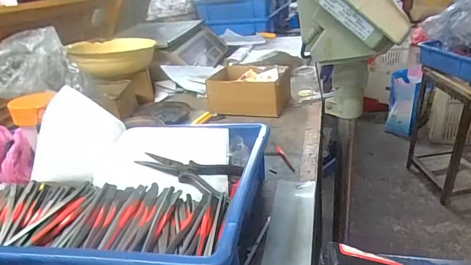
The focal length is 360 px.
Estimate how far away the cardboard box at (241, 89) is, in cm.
74.7
